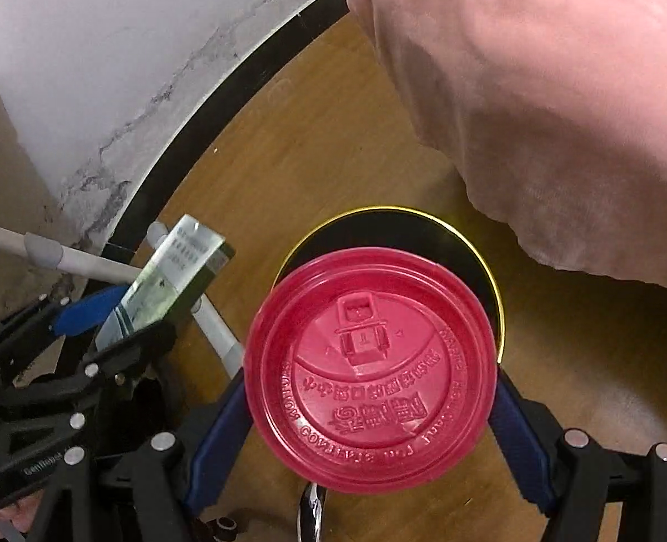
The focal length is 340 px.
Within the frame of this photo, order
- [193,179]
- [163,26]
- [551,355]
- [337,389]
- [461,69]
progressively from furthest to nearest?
1. [193,179]
2. [163,26]
3. [551,355]
4. [461,69]
5. [337,389]

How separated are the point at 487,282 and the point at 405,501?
451 millimetres

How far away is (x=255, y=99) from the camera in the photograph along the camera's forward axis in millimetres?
854

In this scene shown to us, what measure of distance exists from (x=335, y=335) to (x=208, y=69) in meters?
0.868

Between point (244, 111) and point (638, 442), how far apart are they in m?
1.187

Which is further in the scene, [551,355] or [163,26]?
[163,26]

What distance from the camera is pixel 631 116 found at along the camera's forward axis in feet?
0.426

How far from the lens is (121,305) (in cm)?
17.4

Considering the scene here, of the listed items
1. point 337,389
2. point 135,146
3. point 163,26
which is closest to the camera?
point 337,389

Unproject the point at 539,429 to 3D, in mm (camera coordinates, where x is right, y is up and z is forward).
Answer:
(58, -45, 77)

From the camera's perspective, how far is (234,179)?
801 millimetres

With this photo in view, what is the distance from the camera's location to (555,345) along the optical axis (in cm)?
46.8

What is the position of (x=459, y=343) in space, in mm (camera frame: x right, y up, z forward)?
(43, -25, 110)

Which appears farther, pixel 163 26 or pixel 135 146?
pixel 135 146

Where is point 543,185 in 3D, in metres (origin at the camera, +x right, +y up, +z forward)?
(0.165, 0.071, 0.229)

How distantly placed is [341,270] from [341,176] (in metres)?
0.587

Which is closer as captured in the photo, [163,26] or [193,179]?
[163,26]

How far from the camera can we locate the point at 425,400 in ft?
0.349

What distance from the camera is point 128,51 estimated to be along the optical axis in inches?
21.18

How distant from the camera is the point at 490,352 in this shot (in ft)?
0.331

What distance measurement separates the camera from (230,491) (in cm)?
64.0

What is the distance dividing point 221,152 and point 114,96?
1.117ft

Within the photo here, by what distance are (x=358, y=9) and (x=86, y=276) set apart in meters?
0.590
